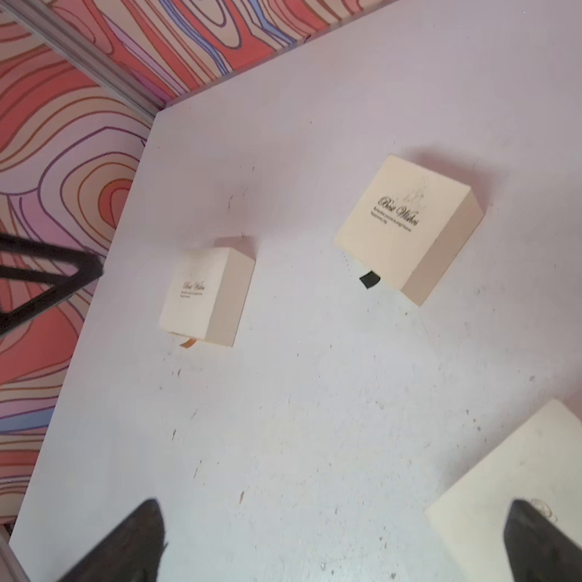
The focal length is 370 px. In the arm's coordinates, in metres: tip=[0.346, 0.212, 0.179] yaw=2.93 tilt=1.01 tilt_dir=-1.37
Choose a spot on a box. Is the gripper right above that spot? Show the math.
Box: at (408, 228)
Spot straight below the gripper: (471, 505)
Offset right in the picture ≈ -0.018 m
Offset up in the picture ≈ 0.166 m
Picture right, in the arm's axes = (cos(yaw), sin(yaw)) = (cos(2.93), sin(2.93)) = (-0.978, 0.210)
Picture up, in the arm's axes = (-sin(yaw), cos(yaw)) = (-0.210, -0.978)
Move = offset right · picture right + offset up · picture up = -0.018 · (-0.978, 0.210) + 0.166 · (-0.210, -0.978) = (-0.017, -0.166) m
New position = tip + move = (0.346, 0.212) + (-0.017, -0.166) = (0.329, 0.046) m
Distance to move = √((-0.017)² + (-0.166)²) = 0.167 m
Lined up (within 0.02 m)? 0.167 ≥ 0.02, so no
